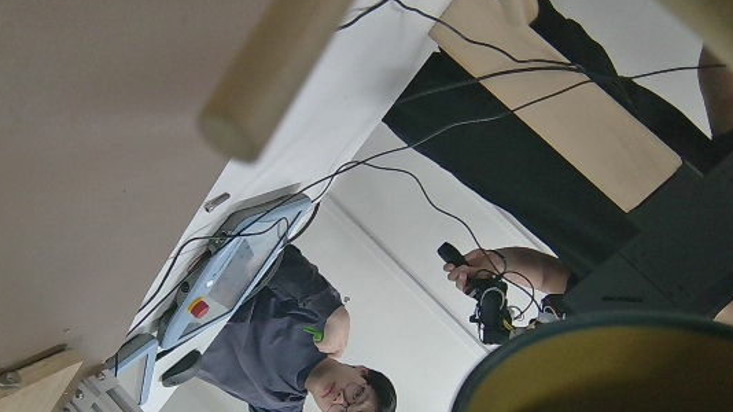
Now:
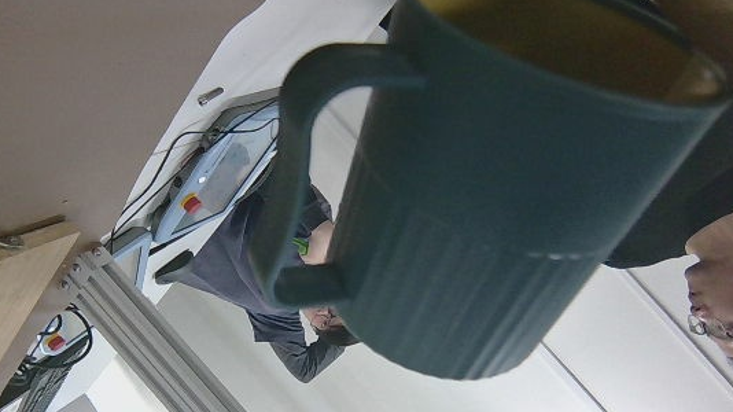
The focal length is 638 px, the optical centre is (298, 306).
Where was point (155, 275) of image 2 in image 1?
[162, 377]
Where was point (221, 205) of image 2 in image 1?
[230, 304]
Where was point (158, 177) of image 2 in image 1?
[165, 284]
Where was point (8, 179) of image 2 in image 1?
[4, 317]
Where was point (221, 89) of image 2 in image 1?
[228, 195]
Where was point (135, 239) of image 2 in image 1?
[141, 347]
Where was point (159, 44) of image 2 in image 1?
[168, 167]
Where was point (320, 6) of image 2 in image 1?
[325, 109]
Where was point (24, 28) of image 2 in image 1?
[19, 166]
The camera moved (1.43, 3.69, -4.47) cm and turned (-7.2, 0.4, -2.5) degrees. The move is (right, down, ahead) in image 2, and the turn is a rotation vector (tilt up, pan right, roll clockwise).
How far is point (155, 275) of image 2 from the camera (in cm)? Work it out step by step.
Match in image 1: (162, 377)
Lens distortion: small
Corrected for the turn = (162, 377) rotated by (7.2, -0.4, 2.5) degrees = (157, 291)
Parallax in y = 291 − 275 = 16 px
Pixels from centre = 291 − 306 = -15 px
Depth = (focal length × move down − pixels from centre × move ahead) / parallax = (638 × 3.69 − (-15) × (-4.47)) / 16 = (2354.22 − 67.05) / 16 = 2287.17 / 16 = 142.9 cm
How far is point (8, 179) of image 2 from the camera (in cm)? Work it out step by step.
Match in image 1: (4, 317)
Lens distortion: small
Corrected for the turn = (4, 317) rotated by (7.2, -0.4, 2.5) degrees = (-2, 223)
Parallax in y = 223 − 179 = 44 px
Pixels from centre = 223 − 306 = -83 px
Depth = (focal length × move down − pixels from centre × move ahead) / parallax = (638 × 3.69 − (-83) × (-4.47)) / 44 = (2354.22 − 371.01) / 44 = 1983.21 / 44 = 45.1 cm
